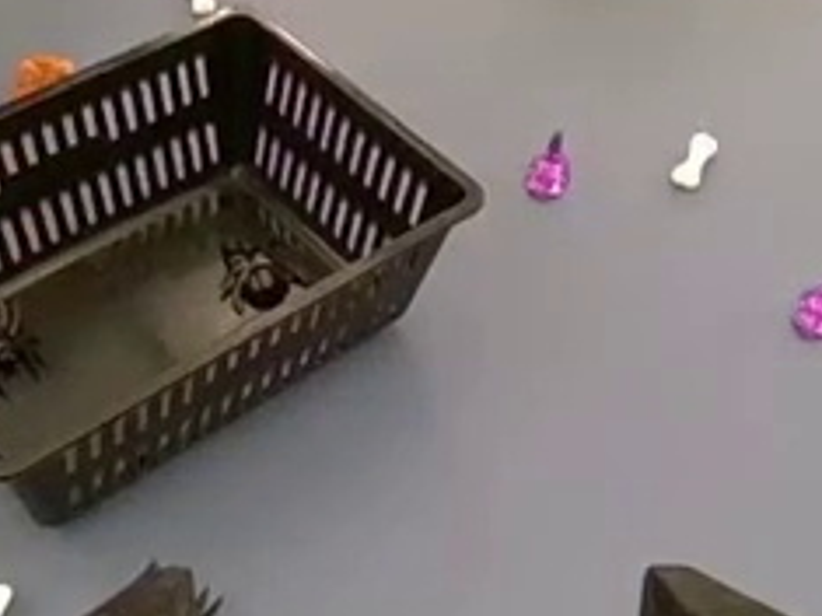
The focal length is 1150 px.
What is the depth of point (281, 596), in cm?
29.8
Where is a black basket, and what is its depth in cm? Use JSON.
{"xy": [138, 250], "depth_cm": 36.4}
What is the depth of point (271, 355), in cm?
30.4
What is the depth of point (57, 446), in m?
0.264
